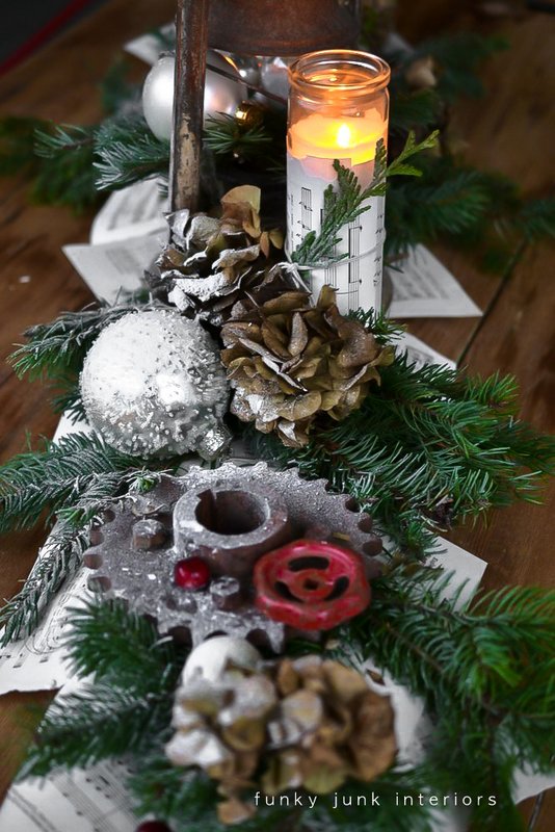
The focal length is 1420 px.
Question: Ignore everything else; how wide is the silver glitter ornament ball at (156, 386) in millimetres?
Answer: 86 millimetres.

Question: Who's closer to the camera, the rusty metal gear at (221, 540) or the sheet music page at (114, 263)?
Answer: The rusty metal gear.

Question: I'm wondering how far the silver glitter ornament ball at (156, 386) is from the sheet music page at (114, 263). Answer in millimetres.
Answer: 303 millimetres.

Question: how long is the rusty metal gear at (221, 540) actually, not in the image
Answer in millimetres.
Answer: 149 millimetres.

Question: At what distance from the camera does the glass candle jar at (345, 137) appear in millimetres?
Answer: 826 millimetres.

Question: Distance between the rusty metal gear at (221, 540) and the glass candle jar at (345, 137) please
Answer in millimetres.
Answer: 254 millimetres.

